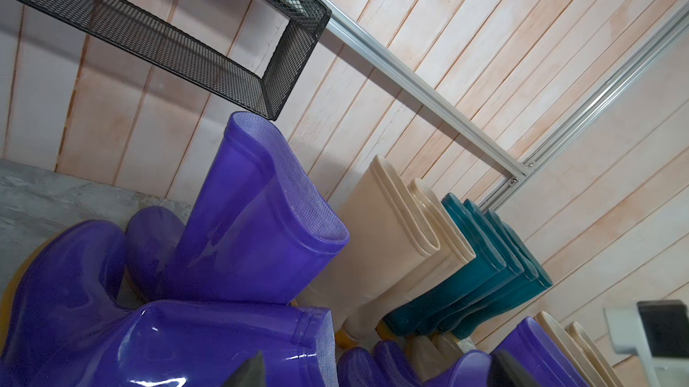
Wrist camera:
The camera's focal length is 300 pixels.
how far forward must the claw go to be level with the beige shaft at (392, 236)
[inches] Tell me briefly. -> 10.0 in ahead.
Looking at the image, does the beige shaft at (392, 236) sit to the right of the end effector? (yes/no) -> yes
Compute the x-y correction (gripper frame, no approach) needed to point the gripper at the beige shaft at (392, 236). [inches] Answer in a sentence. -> You'd move 0.7 in to the right and 5.0 in down.
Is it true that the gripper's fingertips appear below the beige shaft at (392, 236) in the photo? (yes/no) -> Yes.
